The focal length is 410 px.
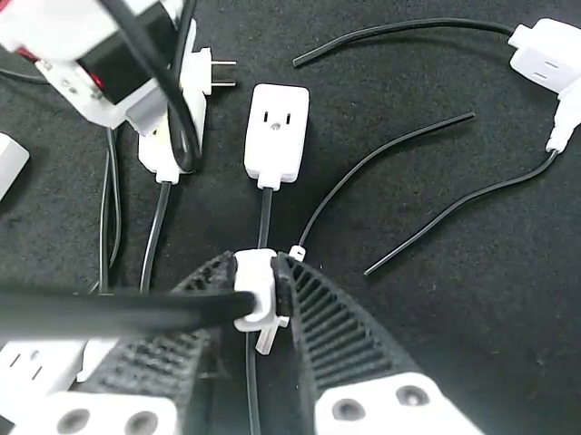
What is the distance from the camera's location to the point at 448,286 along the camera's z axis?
0.202 m

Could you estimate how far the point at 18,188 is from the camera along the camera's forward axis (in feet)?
0.741

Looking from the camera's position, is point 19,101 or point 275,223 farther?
point 19,101

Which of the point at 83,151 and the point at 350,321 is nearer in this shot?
the point at 350,321

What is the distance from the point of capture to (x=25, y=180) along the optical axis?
0.745 feet

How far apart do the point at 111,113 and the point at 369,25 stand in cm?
18.2

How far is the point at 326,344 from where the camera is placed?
96 mm

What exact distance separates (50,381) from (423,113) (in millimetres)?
226

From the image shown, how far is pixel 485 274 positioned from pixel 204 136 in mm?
164

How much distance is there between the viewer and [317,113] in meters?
0.235

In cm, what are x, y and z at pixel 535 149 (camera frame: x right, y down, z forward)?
(13.4, -3.4, 22.3)

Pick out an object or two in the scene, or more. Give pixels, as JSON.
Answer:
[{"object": "white plug", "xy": [255, 272]}]

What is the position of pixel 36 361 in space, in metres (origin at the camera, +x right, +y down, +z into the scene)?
(-0.107, 0.064, 0.178)

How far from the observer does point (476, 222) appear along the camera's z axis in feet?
0.693

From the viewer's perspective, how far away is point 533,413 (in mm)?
183

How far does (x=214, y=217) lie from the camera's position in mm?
217

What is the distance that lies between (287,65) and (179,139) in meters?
0.117

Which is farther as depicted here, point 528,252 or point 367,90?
point 367,90
